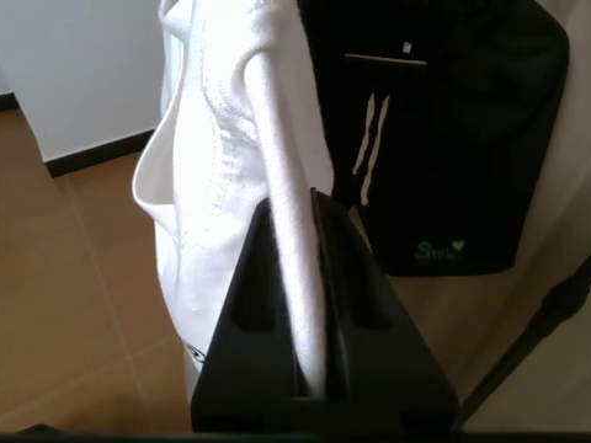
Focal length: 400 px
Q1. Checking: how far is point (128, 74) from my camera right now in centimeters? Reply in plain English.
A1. 167.3 cm or so.

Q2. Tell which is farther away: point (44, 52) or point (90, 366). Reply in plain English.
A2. I think point (44, 52).

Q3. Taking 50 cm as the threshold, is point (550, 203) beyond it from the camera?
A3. Yes

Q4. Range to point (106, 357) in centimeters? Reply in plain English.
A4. Around 117.8 cm.

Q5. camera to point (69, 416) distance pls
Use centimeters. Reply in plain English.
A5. I'd estimate 104.5 cm.

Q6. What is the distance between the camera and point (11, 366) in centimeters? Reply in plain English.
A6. 112.0 cm from the camera.

